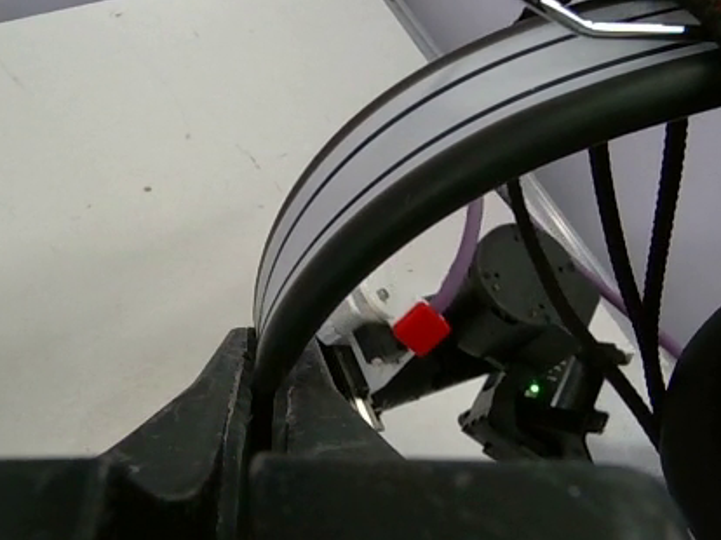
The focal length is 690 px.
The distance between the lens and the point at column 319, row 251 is 10.4 centimetres.
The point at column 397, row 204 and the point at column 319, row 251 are 1.5 centimetres apart.
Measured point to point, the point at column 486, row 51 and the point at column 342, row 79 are 68.5 centimetres apart.
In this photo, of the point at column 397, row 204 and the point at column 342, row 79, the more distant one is the point at column 342, row 79.
